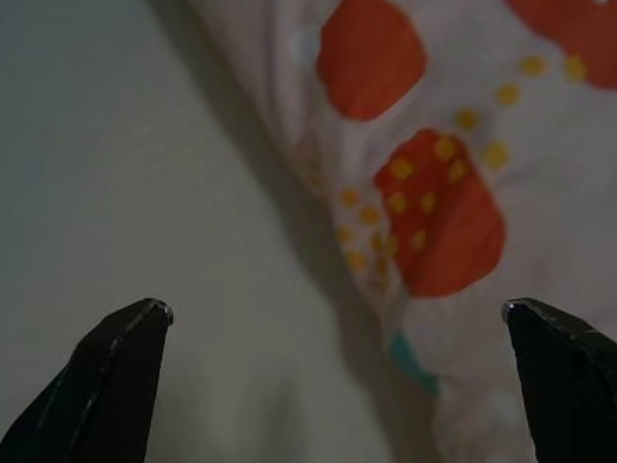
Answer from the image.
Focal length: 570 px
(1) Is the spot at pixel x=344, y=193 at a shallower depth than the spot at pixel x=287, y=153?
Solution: yes
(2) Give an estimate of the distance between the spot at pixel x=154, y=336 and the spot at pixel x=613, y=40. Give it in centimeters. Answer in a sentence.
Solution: The real-world distance between the spot at pixel x=154, y=336 and the spot at pixel x=613, y=40 is approximately 20.6 centimetres.
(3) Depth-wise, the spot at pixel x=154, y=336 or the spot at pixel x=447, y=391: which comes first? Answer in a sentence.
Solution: In the comparison between the spot at pixel x=154, y=336 and the spot at pixel x=447, y=391, the closer to the camera is the spot at pixel x=154, y=336.
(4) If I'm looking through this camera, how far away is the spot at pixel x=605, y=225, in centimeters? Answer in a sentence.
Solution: The range from the camera to the spot at pixel x=605, y=225 is 19.6 centimetres.
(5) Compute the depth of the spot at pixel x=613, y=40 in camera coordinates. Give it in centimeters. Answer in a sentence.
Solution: Measured from the camera, the spot at pixel x=613, y=40 is 21.9 centimetres away.
